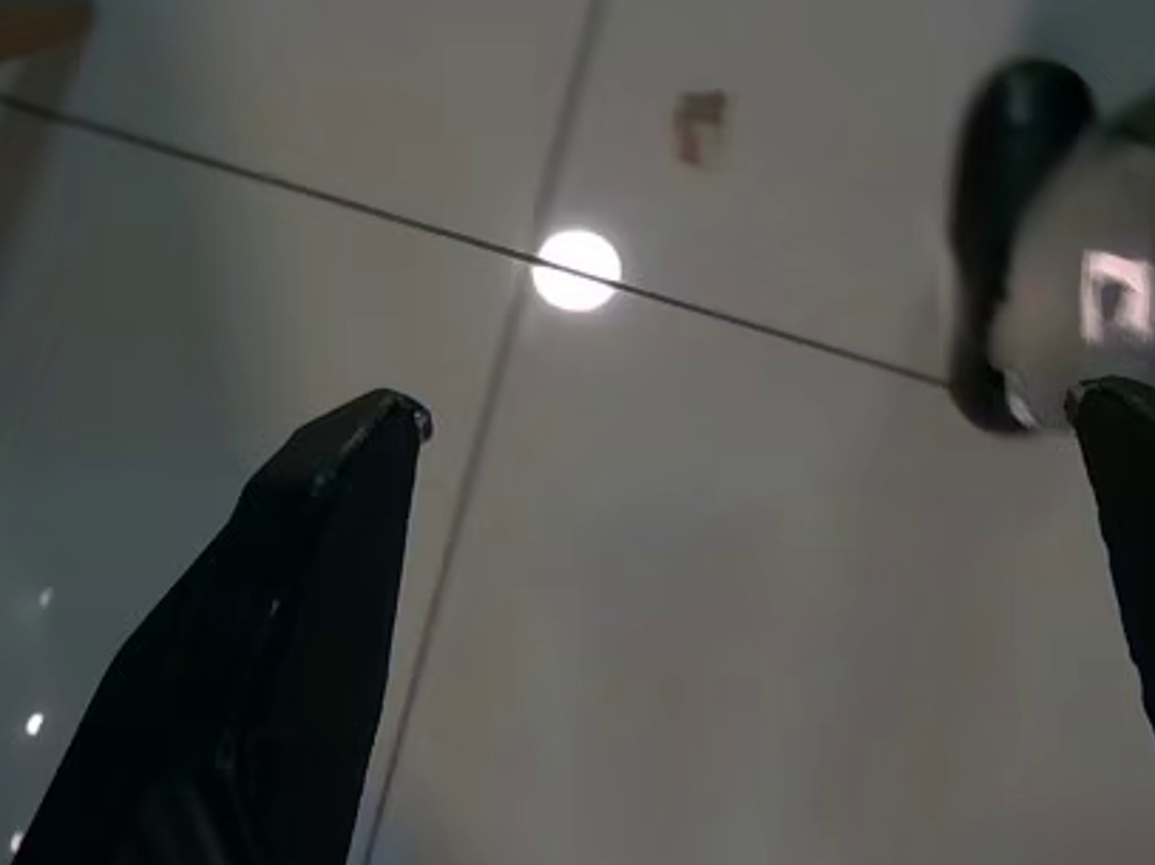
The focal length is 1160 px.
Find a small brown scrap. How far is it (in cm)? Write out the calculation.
Pixel: (702, 126)
Edges: (700, 92), (700, 165)
Span in the image = 165 − 92 = 73 px
Real span ≈ 3.9 cm
Distance from the camera = focal length × real span ÷ span in the image = 1160 × 3.9 ÷ 73 = 62.0 cm
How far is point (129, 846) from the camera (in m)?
0.063
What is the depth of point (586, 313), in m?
0.649
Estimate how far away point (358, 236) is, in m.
0.645
